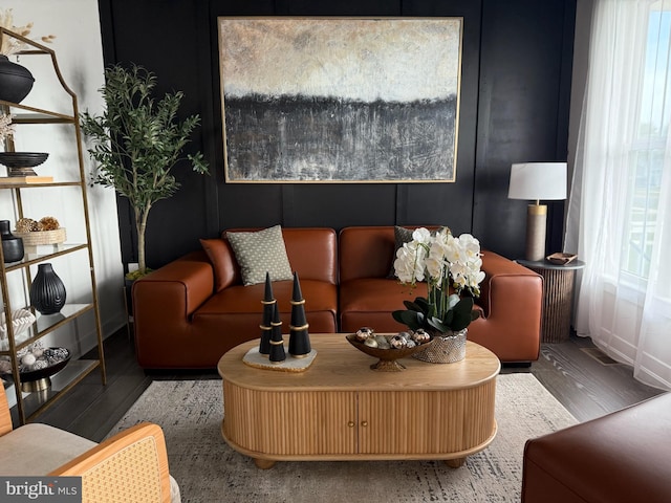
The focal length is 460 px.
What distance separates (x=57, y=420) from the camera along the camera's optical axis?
7.58 ft

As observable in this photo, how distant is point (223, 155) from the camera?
3633mm

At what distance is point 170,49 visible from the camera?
355 cm

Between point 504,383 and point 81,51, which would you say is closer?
point 504,383

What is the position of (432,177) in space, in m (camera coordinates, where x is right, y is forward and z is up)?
(0.77, 3.69, 0.59)

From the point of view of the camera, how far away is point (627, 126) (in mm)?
2873

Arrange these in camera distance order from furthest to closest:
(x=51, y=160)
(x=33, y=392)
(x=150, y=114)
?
(x=150, y=114)
(x=51, y=160)
(x=33, y=392)

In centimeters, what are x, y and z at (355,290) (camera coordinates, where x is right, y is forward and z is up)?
(14, 307, -26)

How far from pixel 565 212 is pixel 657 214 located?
1.19 meters

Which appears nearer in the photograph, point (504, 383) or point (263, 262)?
point (504, 383)

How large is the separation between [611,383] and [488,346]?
0.70 meters

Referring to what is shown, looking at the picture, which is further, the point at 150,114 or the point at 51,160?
the point at 150,114

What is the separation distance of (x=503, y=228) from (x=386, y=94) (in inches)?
56.7

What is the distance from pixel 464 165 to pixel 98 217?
2859 mm

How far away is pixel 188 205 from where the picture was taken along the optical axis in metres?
3.71

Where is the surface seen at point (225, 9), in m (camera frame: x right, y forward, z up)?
(-0.83, 3.49, 1.83)

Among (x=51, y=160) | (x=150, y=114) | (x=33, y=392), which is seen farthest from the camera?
(x=150, y=114)

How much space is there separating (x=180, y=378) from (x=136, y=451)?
6.88 feet

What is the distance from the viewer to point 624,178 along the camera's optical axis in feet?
9.51

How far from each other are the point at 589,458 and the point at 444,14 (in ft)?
10.8

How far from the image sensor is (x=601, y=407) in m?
2.40

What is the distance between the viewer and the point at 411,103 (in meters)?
3.60

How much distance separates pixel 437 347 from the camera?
6.40ft
